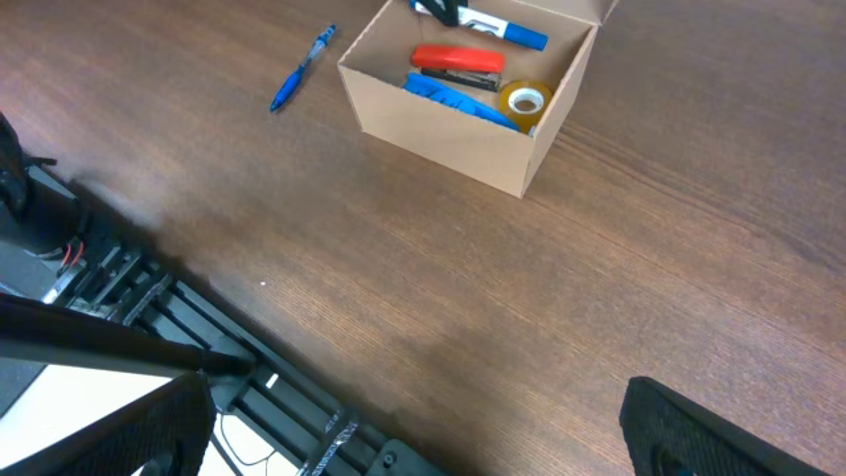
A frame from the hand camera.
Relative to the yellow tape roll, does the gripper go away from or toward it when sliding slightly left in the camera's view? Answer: Away from.
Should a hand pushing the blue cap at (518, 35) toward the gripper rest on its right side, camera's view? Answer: Yes.
